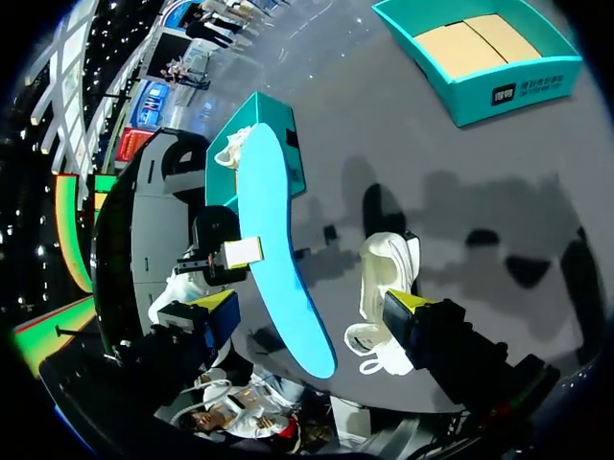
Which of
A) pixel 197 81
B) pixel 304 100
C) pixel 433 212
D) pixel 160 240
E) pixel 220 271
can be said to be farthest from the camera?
pixel 197 81

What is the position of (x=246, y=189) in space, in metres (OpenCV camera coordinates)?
(-0.068, -0.032, 0.201)

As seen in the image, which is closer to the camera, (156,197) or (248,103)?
(248,103)

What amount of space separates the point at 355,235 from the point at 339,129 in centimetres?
26.0

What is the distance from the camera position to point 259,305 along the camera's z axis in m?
0.666

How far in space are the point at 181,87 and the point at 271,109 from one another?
6.298m

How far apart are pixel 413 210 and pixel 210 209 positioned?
1.130 ft

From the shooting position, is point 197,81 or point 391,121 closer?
point 391,121

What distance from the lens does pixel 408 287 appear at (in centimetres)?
28.0

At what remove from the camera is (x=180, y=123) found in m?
4.303

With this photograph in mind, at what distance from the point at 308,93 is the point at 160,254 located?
2.398 metres

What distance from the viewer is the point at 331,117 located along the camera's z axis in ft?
1.583

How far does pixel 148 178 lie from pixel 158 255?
986 mm

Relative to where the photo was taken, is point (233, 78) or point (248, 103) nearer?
point (248, 103)

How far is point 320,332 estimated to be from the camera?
139mm

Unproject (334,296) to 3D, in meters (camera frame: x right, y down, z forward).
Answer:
(0.054, 0.181, 0.460)

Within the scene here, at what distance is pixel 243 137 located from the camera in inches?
22.80

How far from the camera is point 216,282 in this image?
23.2cm

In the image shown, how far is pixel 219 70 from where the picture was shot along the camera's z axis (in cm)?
355.4

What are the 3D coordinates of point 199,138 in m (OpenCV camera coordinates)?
(-1.772, -1.295, 2.670)

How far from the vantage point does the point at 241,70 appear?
2.888 metres

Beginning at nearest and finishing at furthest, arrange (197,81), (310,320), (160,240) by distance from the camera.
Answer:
(310,320) < (160,240) < (197,81)

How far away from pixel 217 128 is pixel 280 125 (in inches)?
126.93
